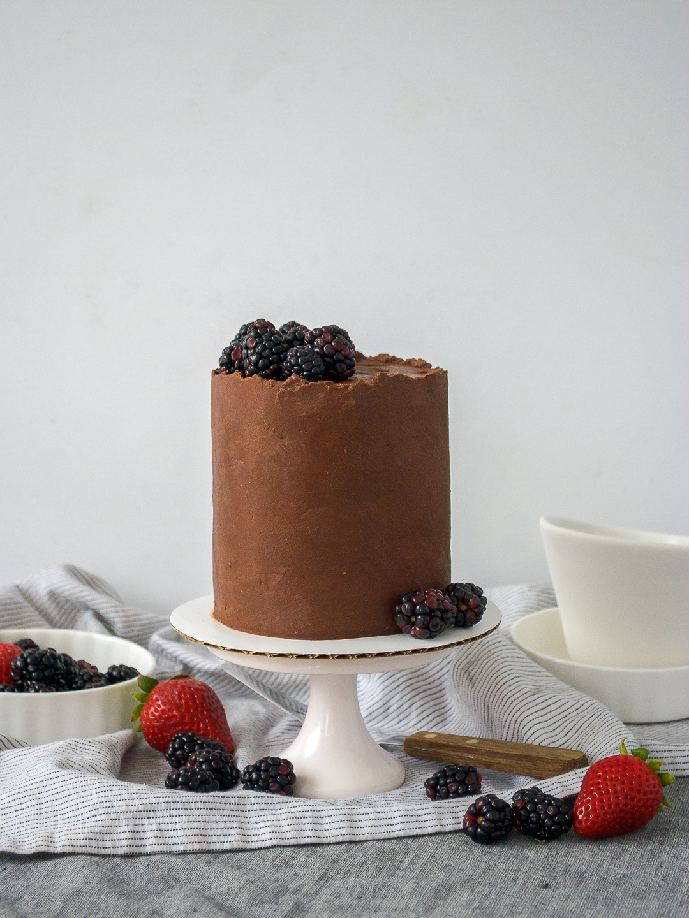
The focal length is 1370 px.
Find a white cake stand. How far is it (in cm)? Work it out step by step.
Position in the image: (333, 692)
Edges: (170, 623), (402, 764)
Size in the image = sqrt((402 - 170)^2 + (764 - 623)^2) = 271 px
True size: about 12.4 cm
Distance = focal length * true size / size in the image = 1370 * 12.4 / 271 = 62.7 cm
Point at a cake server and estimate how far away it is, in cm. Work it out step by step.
Position in the image: (488, 753)
Edges: (380, 744), (586, 764)
Size in the image = sqrt((586 - 380)^2 + (764 - 744)^2) = 207 px
True size: about 9.7 cm
Distance = focal length * true size / size in the image = 1370 * 9.7 / 207 = 64.2 cm
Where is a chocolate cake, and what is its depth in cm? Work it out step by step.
Position in the image: (330, 498)
Edges: (277, 635), (382, 354)
Size in the image = sqrt((382 - 277)^2 + (635 - 354)^2) = 300 px
True size: about 13.2 cm
Distance = focal length * true size / size in the image = 1370 * 13.2 / 300 = 60.3 cm
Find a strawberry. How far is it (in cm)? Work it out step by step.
Position in the image: (179, 711)
Edges: (131, 693), (227, 723)
Size in the image = sqrt((227 - 131)^2 + (723 - 693)^2) = 101 px
True size: about 4.9 cm
Distance = focal length * true size / size in the image = 1370 * 4.9 / 101 = 66.5 cm
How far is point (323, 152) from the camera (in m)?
0.879
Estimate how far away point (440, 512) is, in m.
0.626
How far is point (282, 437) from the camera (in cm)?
59.8
